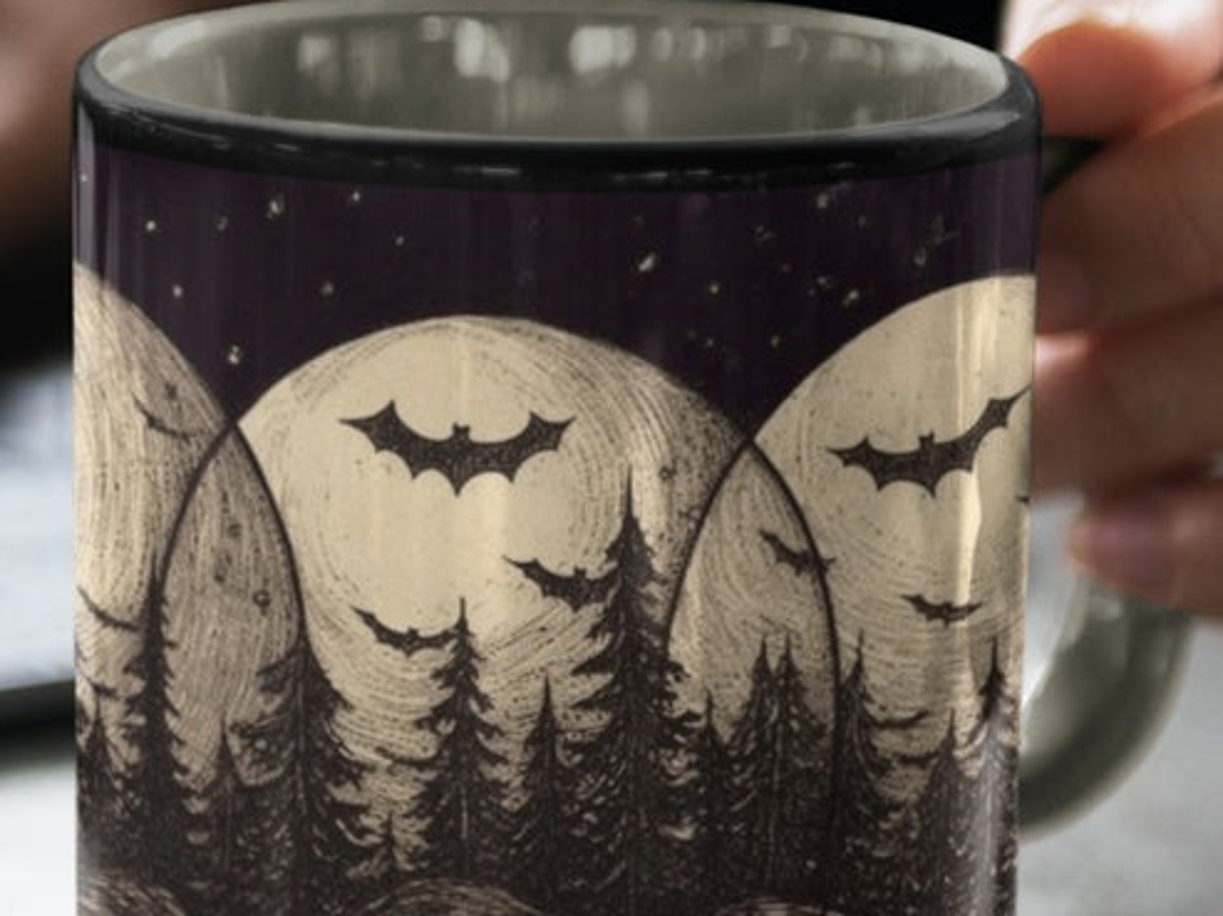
viewer distance to the mug rim (cm): 40.4
the coffee mug at <561, 606> camera distance (cm): 41.1
